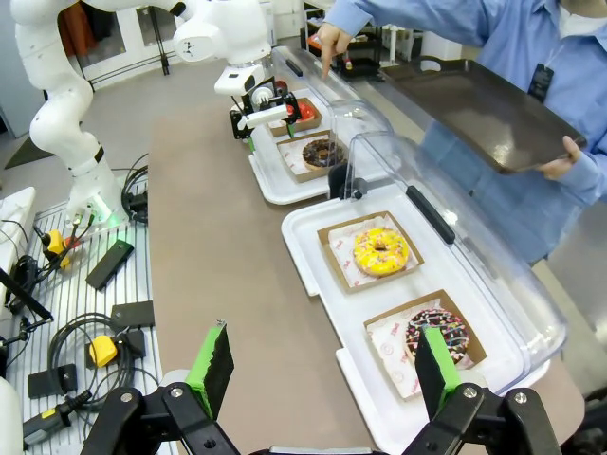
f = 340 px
Does the yellow donut @ (x=380, y=248) have a width above 4.1cm?
A) Yes
B) No

A

Which way does the yellow donut @ (x=380, y=248) have to go in the picture to reach the sprinkled donut @ (x=439, y=318)? Up or down?
A) down
B) up

A

